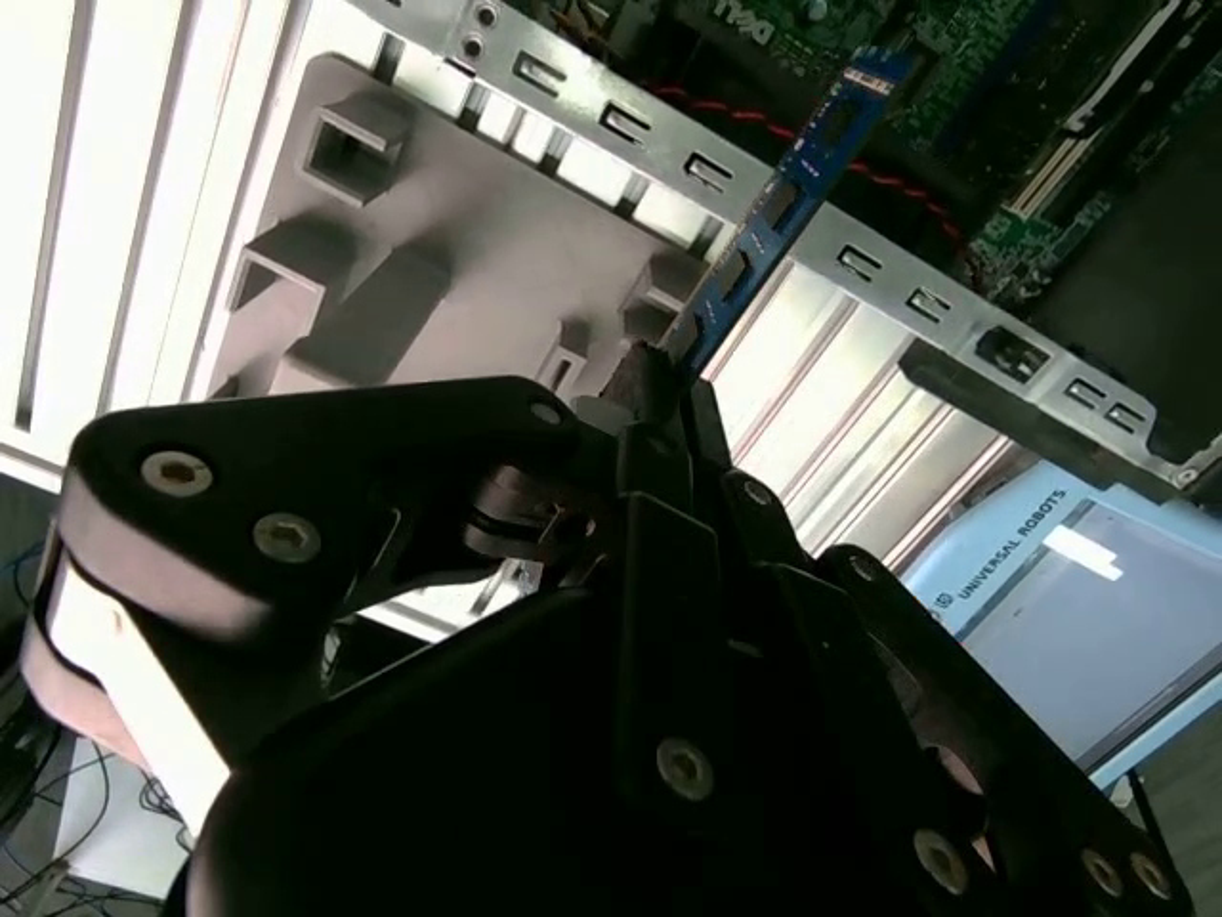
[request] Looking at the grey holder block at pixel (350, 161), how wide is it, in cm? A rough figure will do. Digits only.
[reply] 4
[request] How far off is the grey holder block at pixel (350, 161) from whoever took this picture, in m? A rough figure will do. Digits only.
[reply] 0.32
